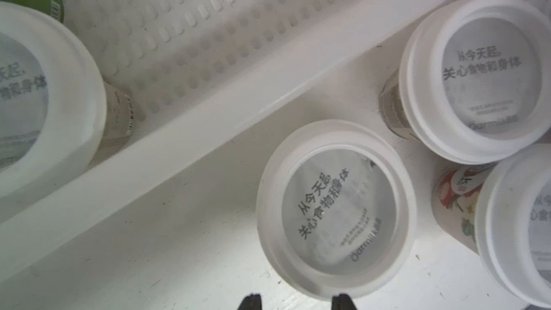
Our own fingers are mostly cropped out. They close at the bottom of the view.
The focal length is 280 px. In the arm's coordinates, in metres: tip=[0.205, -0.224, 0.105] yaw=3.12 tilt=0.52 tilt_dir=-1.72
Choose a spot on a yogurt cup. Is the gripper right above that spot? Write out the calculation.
Yogurt cup: at (471, 98)
Spot straight below the gripper: (295, 282)
Offset right in the picture ~ 0.083 m
Offset up in the picture ~ 0.073 m
Picture right, in the arm's axes = (cos(yaw), sin(yaw)) = (cos(3.12), sin(3.12)) = (-1.000, 0.022)
Picture up, in the arm's axes = (-sin(yaw), cos(yaw)) = (-0.022, -1.000)
Move = offset right * picture right + offset up * picture up = 0.083 * (-1.000, 0.022) + 0.073 * (-0.022, -1.000) = (-0.085, -0.071) m
New position = tip + move = (0.205, -0.224) + (-0.085, -0.071) = (0.120, -0.295) m
Distance to move = sqrt((-0.085)**2 + (-0.071)**2) = 0.111 m
Lined up (within 0.02 m)? 0.111 >= 0.02, so no
